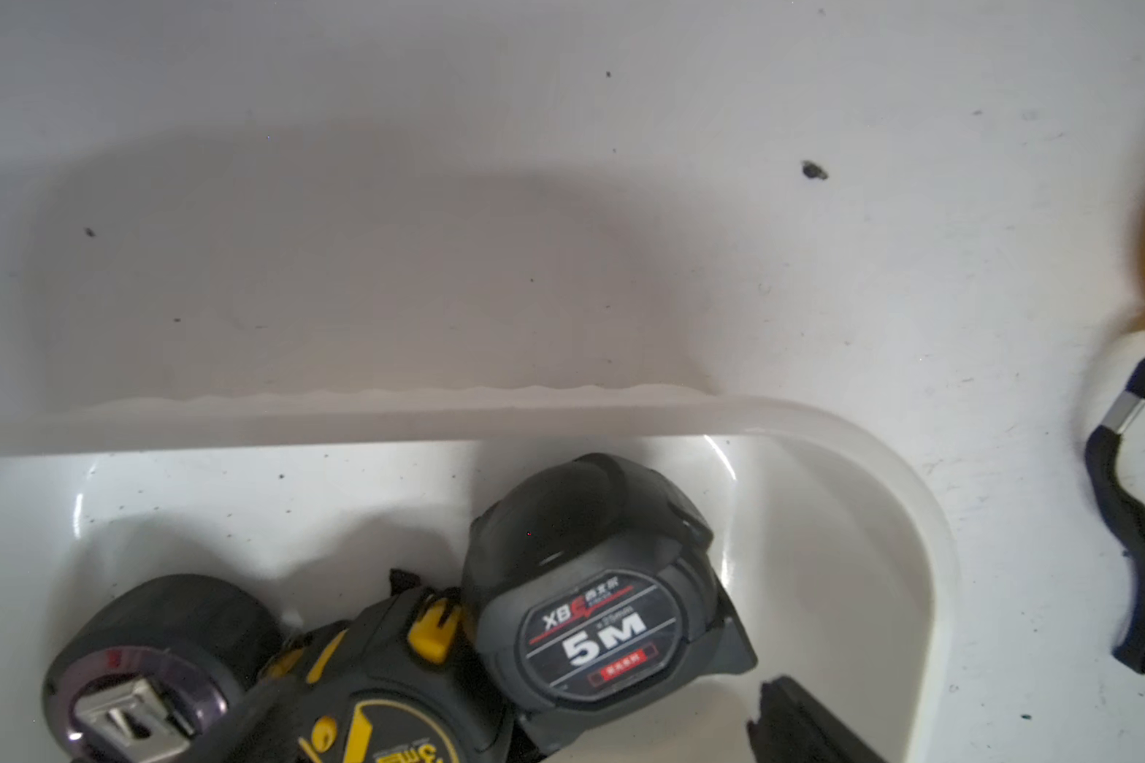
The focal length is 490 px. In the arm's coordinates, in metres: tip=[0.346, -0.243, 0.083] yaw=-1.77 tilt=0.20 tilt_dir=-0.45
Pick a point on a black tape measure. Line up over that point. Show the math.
Black tape measure: at (602, 618)
Spot straight below the gripper: (524, 611)
Error right in the picture ≈ 0.019 m
Error up in the picture ≈ -0.002 m
Picture right, in the arm's axes = (cos(yaw), sin(yaw)) = (cos(-1.77), sin(-1.77)) = (-0.198, -0.980)
Picture up, in the arm's axes = (-sin(yaw), cos(yaw)) = (0.980, -0.198)
Move = error right × picture right + error up × picture up = 0.019 × (-0.198, -0.980) + (-0.002) × (0.980, -0.198) = (-0.006, -0.018) m
Goal = tip + move = (0.346, -0.243) + (-0.006, -0.018) = (0.340, -0.261) m
Length of the move = √((-0.006)² + (-0.018)²) = 0.019 m
Lined up to begin with (within 0.02 m)? 0.019 < 0.02, so yes
